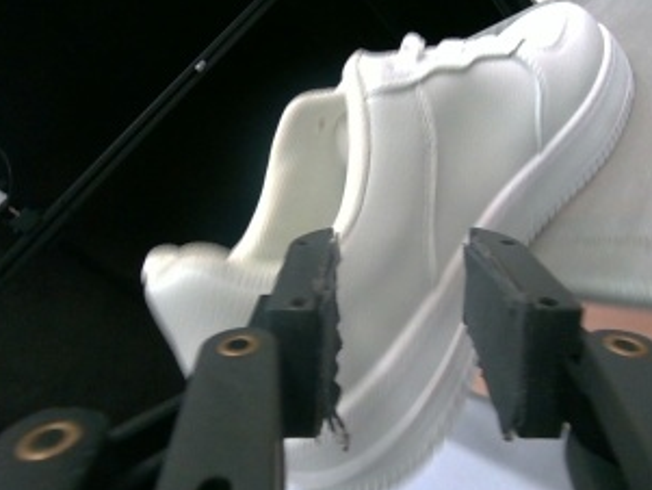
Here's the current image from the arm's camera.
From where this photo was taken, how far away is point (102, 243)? About 1.10 metres
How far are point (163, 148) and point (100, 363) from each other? About 0.52 metres
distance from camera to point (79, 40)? About 1.05 metres
